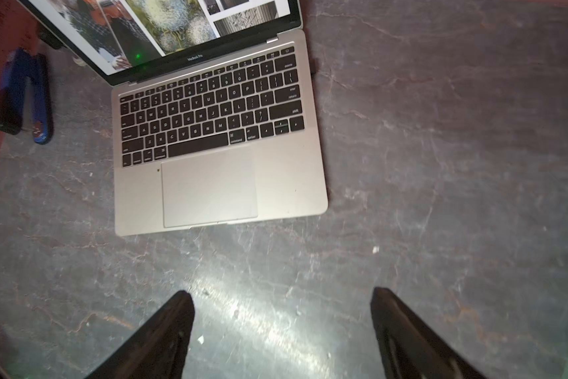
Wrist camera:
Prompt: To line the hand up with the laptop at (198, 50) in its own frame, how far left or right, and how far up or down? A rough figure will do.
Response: Aligning the claw with the laptop at (198, 50) in the end effector's frame takes 0.12 metres to the left and 0.09 metres up.

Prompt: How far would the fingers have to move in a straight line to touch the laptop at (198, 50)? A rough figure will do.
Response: The fingertips are 0.32 metres from the laptop at (198, 50).

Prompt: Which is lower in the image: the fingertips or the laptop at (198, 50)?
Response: The fingertips are lower in the image.

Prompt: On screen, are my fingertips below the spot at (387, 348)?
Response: No.

